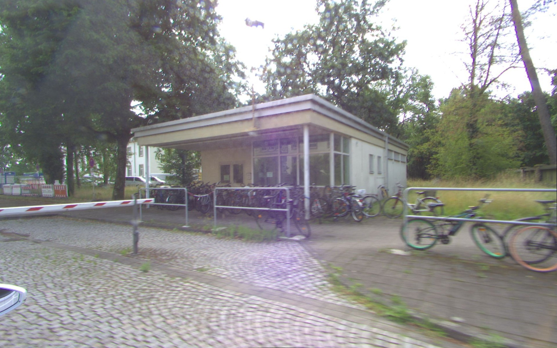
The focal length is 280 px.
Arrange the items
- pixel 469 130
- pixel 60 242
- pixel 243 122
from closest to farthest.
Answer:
pixel 60 242 → pixel 243 122 → pixel 469 130

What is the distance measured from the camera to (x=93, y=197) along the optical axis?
21307 millimetres

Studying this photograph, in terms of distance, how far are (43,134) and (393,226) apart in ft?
90.5

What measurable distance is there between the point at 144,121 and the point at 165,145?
483 cm

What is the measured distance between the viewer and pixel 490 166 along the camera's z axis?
72.1 ft

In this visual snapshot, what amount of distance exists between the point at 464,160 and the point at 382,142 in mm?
11741

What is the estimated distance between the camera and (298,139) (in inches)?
453

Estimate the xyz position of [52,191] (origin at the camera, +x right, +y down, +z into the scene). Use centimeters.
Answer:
(-1957, 99, 2456)

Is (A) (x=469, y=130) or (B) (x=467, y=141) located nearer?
(A) (x=469, y=130)

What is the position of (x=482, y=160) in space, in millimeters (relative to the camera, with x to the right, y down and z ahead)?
(15649, -1387, 21904)

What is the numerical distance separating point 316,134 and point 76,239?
27.8ft

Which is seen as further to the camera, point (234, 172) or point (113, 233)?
point (234, 172)

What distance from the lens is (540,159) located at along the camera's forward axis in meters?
47.2

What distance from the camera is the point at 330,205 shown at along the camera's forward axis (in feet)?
29.6

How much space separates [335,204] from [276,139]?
186 inches

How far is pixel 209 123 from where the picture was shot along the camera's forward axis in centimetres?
1121

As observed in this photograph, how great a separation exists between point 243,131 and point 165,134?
15.2ft

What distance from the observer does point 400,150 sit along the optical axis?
68.1 ft

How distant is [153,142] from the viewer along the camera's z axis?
13414mm

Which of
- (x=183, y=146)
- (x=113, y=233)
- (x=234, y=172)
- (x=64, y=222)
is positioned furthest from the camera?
(x=234, y=172)

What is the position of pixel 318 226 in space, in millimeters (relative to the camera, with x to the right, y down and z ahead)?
(1151, 1306, 8159)

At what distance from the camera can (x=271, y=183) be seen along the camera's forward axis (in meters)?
12.3

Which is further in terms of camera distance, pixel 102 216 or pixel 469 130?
pixel 469 130
